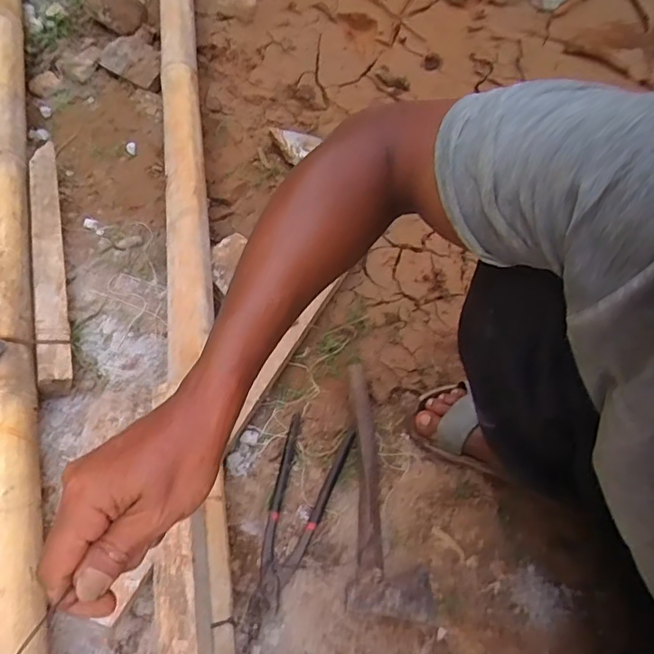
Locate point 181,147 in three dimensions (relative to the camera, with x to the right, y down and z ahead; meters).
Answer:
(-0.204, -0.251, 0.748)

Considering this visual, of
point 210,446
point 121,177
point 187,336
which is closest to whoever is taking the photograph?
point 210,446

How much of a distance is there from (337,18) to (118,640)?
3.788ft

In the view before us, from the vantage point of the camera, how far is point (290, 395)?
0.70m

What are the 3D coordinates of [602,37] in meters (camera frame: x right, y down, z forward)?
(0.610, -0.640, 1.181)

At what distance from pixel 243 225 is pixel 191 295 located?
0.24 m

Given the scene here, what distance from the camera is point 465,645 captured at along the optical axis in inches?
21.82

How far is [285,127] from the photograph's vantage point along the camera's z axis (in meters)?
0.96

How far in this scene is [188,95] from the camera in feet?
2.73

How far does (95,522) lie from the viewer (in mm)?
269

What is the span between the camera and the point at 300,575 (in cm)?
59.5

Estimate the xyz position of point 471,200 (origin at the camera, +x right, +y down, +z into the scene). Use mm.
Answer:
(79, -69, 291)

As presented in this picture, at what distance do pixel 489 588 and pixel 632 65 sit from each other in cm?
108.3

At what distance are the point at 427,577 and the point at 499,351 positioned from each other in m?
0.35

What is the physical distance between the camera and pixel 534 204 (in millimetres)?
262

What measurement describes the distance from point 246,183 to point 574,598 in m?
0.73

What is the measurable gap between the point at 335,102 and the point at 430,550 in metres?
0.80

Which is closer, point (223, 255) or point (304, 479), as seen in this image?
point (304, 479)

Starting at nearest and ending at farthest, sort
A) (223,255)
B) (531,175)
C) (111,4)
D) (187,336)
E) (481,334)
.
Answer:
1. (531,175)
2. (481,334)
3. (187,336)
4. (223,255)
5. (111,4)

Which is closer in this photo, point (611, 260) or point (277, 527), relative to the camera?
point (611, 260)

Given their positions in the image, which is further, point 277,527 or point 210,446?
point 277,527

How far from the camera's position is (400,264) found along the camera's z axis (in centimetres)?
82.4

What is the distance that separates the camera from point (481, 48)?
114.4 centimetres
